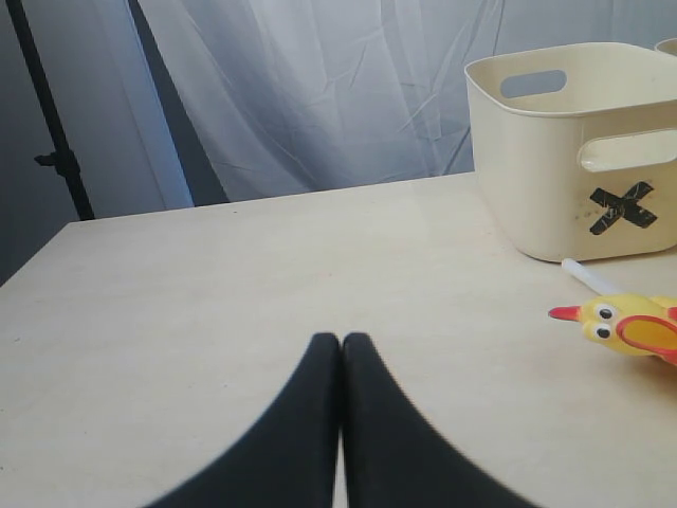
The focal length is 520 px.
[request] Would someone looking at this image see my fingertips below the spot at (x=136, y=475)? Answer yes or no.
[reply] No.
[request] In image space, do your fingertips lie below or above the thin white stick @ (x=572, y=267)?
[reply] Below.
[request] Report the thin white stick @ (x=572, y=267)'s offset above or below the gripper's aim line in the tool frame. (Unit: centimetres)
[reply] Down 11.8cm.
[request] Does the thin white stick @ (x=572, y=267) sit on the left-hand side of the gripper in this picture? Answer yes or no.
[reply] No.
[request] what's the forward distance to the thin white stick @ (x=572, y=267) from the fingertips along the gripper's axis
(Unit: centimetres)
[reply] 31.5cm.
